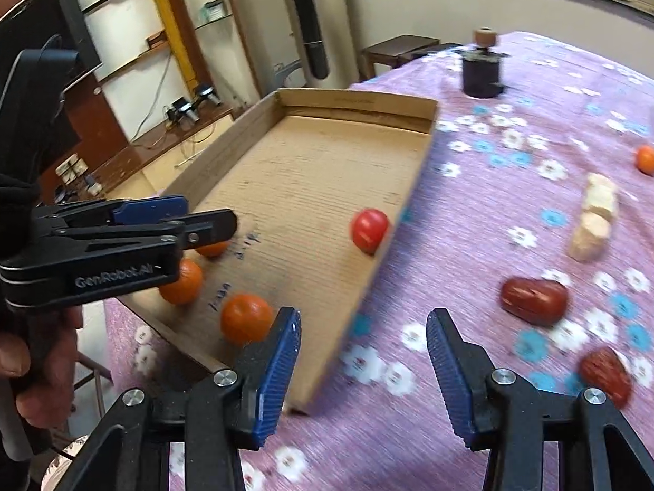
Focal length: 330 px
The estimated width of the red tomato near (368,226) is 24 millimetres.
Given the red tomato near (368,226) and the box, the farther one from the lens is the box.
